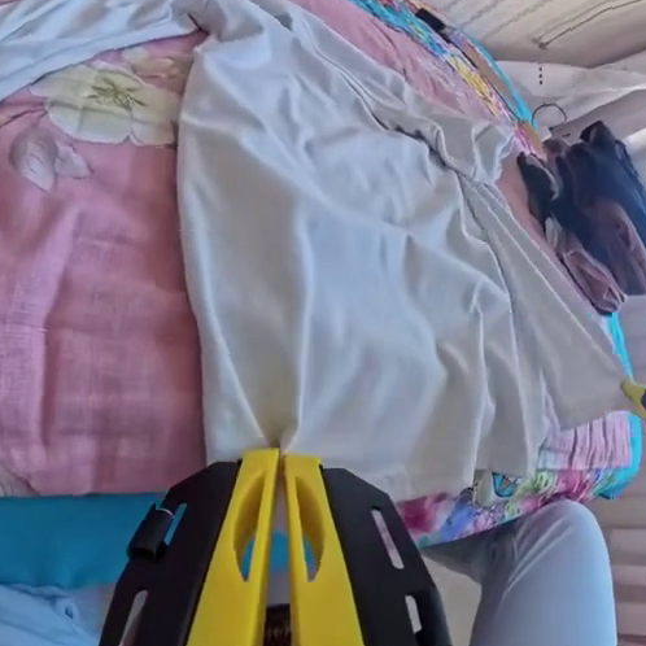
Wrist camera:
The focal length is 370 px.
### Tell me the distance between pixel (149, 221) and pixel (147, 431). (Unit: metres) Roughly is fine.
0.11m

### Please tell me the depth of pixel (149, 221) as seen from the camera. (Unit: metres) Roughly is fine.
0.18m

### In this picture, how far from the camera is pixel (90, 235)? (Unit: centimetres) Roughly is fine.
16cm

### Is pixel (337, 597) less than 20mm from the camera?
No

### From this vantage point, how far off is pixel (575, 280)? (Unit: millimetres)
764mm

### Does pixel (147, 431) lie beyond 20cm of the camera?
No

